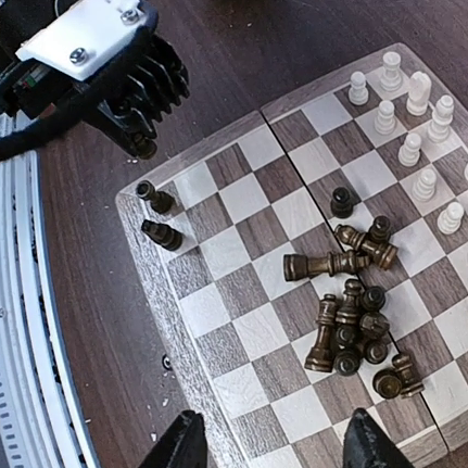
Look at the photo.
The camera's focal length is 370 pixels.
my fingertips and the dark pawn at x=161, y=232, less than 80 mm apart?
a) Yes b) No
b)

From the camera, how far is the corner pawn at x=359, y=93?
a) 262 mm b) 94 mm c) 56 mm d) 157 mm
a)

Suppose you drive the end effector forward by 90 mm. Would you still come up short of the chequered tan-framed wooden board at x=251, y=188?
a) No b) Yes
b)

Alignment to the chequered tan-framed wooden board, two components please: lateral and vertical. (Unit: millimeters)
14 mm to the left and 7 mm up

